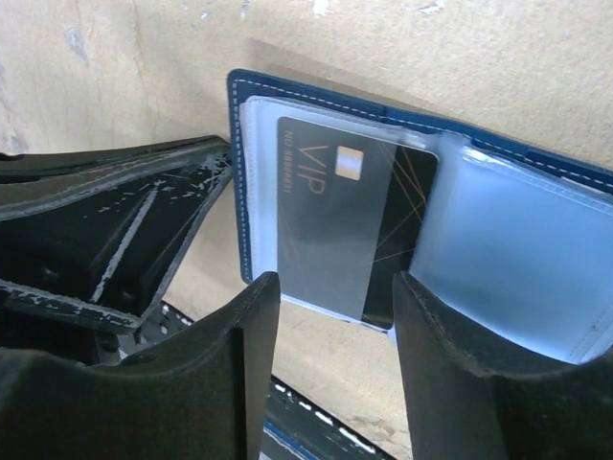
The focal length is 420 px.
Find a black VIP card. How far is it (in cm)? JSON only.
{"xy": [356, 179], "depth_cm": 13.8}
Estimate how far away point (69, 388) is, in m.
0.039
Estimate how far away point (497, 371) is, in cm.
6.2
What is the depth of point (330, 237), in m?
0.158
